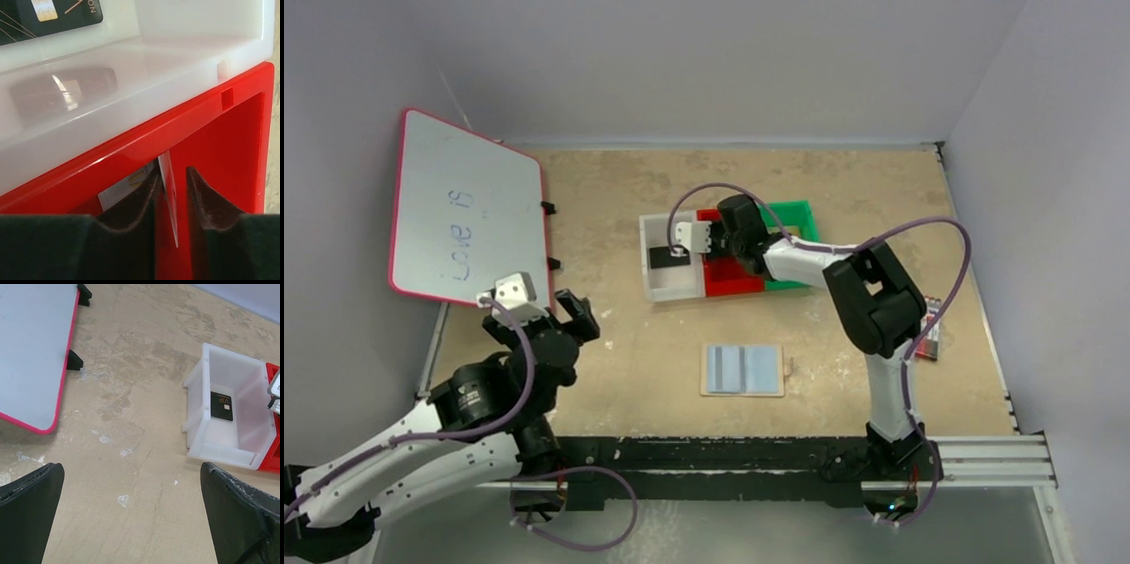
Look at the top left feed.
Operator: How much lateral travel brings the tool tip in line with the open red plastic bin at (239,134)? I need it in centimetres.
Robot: With respect to the gripper tips, the lateral displacement of the open red plastic bin at (239,134) is 3.3 cm right.
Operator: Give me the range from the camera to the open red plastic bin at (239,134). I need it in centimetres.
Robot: Seen from the camera, the open red plastic bin at (239,134) lies at a depth of 12.7 cm.
